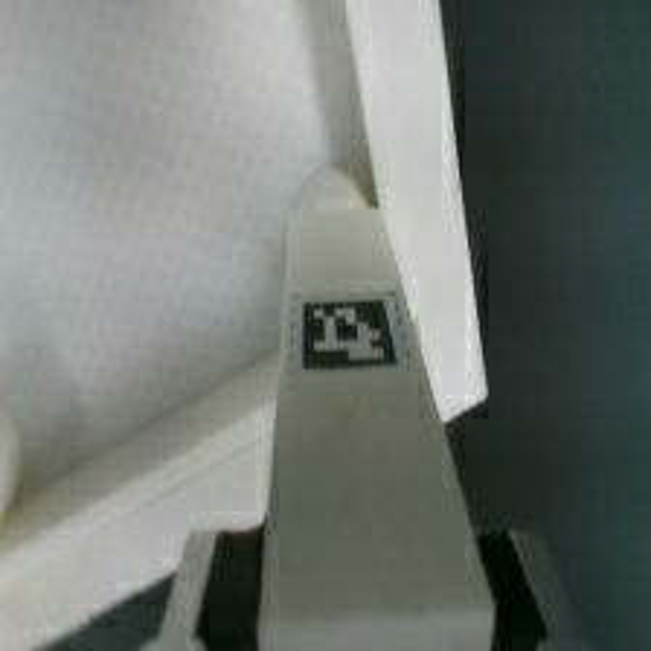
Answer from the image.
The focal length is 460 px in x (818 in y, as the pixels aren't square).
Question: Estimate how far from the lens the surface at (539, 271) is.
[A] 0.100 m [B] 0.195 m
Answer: B

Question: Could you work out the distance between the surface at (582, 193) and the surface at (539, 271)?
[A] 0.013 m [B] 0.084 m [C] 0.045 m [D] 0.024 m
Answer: D

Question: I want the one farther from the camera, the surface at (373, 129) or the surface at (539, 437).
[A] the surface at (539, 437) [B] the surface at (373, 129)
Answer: A

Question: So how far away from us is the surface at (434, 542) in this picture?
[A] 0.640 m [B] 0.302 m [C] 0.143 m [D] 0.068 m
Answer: D

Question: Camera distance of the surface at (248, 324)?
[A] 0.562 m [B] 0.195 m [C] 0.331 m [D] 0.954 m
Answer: B

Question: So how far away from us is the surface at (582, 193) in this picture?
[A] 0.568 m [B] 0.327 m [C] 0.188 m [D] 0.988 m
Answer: C

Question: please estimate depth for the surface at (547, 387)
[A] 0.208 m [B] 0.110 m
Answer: A

